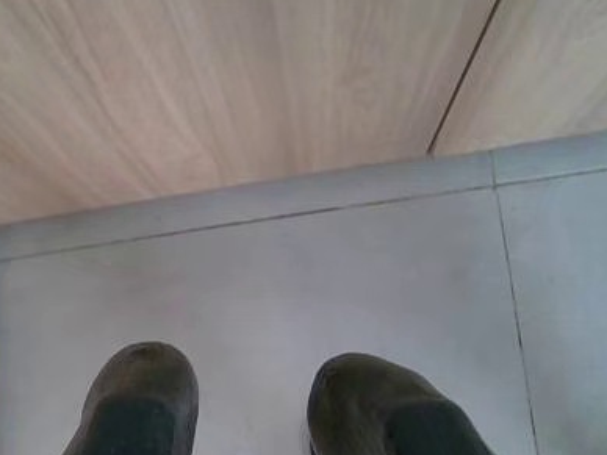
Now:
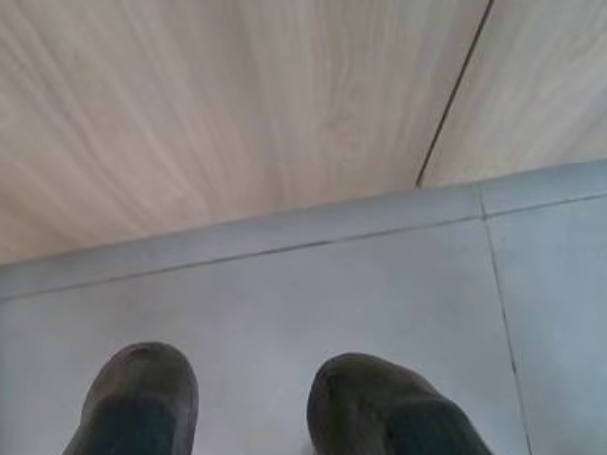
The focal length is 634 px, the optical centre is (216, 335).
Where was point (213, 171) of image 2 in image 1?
[223, 129]
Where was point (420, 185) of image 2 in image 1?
[431, 152]
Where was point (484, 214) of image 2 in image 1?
[495, 184]
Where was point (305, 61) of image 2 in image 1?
[326, 9]
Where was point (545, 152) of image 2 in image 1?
[561, 121]
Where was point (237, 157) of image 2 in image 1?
[248, 114]
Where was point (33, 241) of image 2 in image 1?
[36, 200]
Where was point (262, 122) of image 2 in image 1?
[276, 77]
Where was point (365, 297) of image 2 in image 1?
[371, 267]
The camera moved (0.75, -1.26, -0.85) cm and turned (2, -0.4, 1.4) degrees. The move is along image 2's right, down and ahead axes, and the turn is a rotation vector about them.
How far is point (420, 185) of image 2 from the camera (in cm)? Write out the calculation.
Match in image 1: (431, 152)
Lens distortion: small
Without the rotation = (431, 152) rotated by (-2, 0.4, -1.4) degrees = (430, 170)
Parallax in y = 170 − 185 = -15 px
Pixels from centre = 170 − 335 = -165 px
Depth = (focal length × move down − pixels from centre × move ahead) ÷ parallax = (634 × (-1.26) − (-165) × (-0.85)) ÷ (-15) = (-798.84 − 140.25) ÷ (-15) = -939.09 ÷ (-15) = 62.6 cm
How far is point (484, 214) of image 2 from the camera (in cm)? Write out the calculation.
Match in image 1: (495, 184)
Lens distortion: small
Without the rotation = (495, 184) rotated by (-2, 0.4, -1.4) degrees = (495, 200)
Parallax in y = 200 − 214 = -14 px
Pixels from centre = 200 − 335 = -135 px
Depth = (focal length × move down − pixels from centre × move ahead) ÷ parallax = (634 × (-1.26) − (-135) × (-0.85)) ÷ (-14) = (-798.84 − 114.75) ÷ (-14) = -913.59 ÷ (-14) = 65.3 cm
